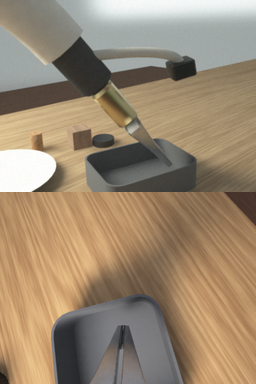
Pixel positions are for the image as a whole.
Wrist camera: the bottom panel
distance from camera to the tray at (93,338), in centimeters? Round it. That's 16 cm.
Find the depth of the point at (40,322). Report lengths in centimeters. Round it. Its depth is about 18 cm.
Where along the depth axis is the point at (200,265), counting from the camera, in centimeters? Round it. It's roughly 17 cm from the lens.
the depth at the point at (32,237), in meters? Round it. It's roughly 0.22 m from the lens.
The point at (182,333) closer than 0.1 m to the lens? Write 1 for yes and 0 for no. 0
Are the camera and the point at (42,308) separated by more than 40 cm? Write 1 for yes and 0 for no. 0
